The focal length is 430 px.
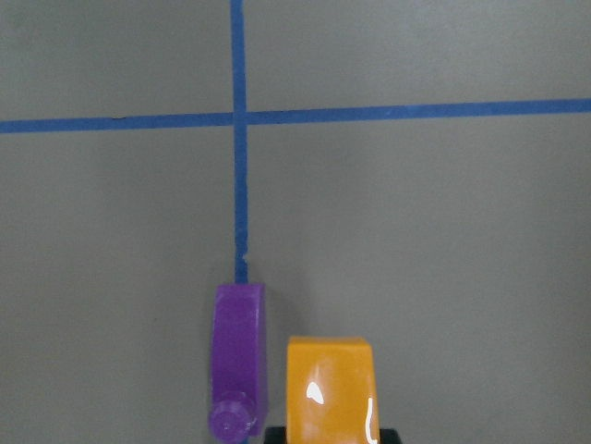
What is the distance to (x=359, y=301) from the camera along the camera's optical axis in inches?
12.01

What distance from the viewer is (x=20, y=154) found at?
13.17 inches

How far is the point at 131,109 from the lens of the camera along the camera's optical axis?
0.327 metres

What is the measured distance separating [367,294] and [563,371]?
0.467 feet

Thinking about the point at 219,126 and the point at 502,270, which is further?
the point at 219,126

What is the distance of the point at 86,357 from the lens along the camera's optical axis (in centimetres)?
32.1

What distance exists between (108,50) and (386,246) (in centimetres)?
26.0

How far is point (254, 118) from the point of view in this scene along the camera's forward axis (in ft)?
1.043

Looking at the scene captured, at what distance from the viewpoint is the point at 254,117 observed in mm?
318

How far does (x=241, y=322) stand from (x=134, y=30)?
0.777ft

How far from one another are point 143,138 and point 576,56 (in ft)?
1.044

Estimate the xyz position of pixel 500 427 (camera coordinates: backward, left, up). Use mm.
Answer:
(-293, -140, -142)

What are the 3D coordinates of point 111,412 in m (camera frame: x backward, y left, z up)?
(-0.318, 0.138, -0.142)

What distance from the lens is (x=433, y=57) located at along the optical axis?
30.8 cm

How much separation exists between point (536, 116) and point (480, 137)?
41 millimetres

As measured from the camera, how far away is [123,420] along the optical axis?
1.038 ft

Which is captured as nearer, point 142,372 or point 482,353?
point 482,353

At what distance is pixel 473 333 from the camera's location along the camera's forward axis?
29.7cm

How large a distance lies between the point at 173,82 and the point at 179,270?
0.467 ft

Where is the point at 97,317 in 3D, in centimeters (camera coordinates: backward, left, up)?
(-32.2, 15.0, -7.3)

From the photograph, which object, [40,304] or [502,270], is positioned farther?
[40,304]
